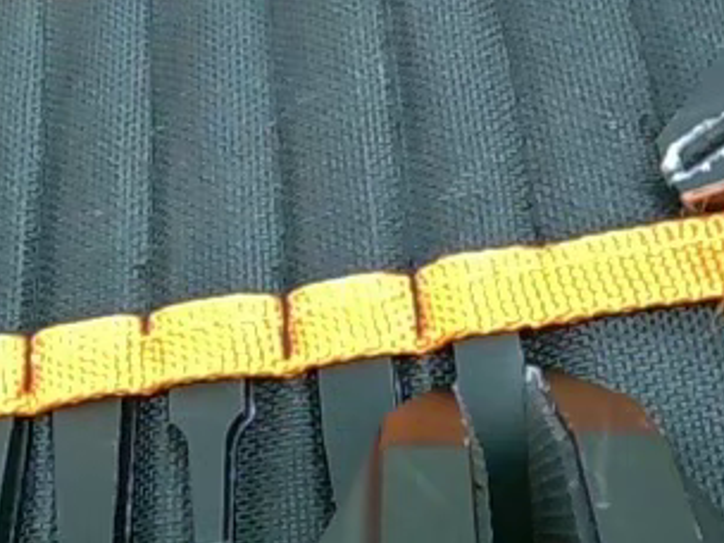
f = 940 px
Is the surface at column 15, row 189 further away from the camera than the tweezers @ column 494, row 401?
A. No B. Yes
B
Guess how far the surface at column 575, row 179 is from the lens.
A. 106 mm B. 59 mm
A
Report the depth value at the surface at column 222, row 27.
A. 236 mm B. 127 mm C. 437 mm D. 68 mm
B
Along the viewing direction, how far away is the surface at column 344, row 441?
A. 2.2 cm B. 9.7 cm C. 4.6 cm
B
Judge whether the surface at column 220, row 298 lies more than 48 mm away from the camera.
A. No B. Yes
B
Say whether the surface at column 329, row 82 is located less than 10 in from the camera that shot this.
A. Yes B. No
A
